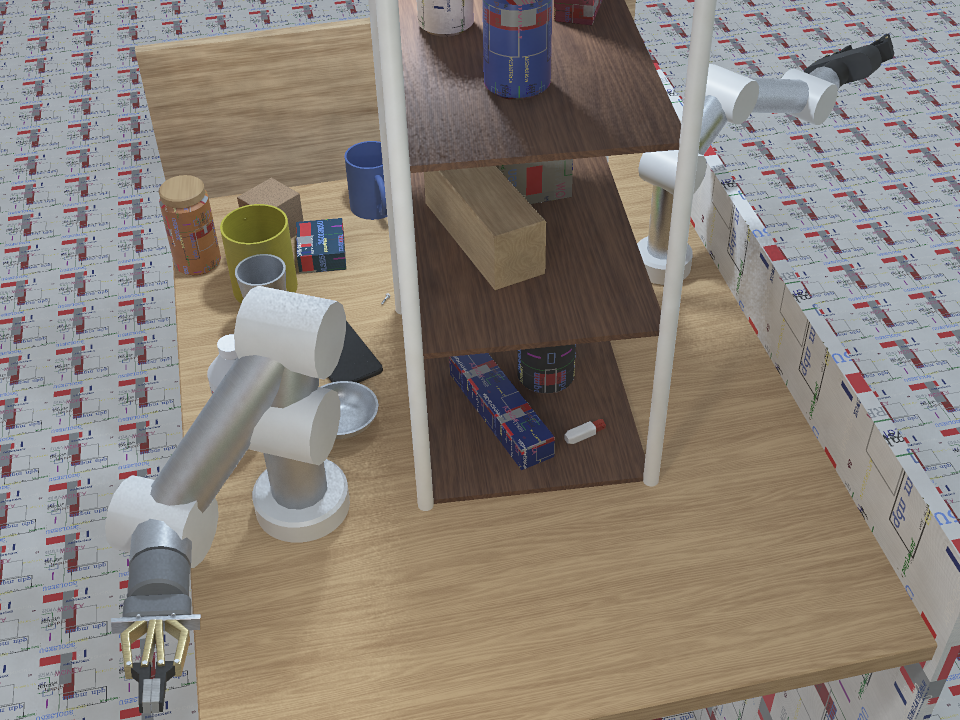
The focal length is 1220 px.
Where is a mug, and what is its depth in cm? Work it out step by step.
Pixel: (366, 180)
Edges: (362, 142), (369, 219)
Span in the image = √((369 - 362)² + (219 - 142)²) = 77 px
Physical span ≈ 11.7 cm
Depth = focal length · physical span / span in the image = 1220 · 11.7 / 77 = 185.4 cm
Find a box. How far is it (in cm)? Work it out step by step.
Pixel: (320, 245)
Edges: (297, 247), (344, 243)
Span in the image = √((344 - 297)² + (247 - 243)²) = 47 px
Physical span ≈ 6.7 cm
Depth = focal length · physical span / span in the image = 1220 · 6.7 / 47 = 173.9 cm
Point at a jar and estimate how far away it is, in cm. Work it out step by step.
Pixel: (189, 225)
Edges: (177, 176), (201, 274)
Span in the image = √((201 - 177)² + (274 - 176)²) = 101 px
Physical span ≈ 14.4 cm
Depth = focal length · physical span / span in the image = 1220 · 14.4 / 101 = 173.9 cm
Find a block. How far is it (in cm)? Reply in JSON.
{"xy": [489, 222], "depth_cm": 131.3}
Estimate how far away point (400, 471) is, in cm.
147.5
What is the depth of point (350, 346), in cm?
163.0
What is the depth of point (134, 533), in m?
1.30
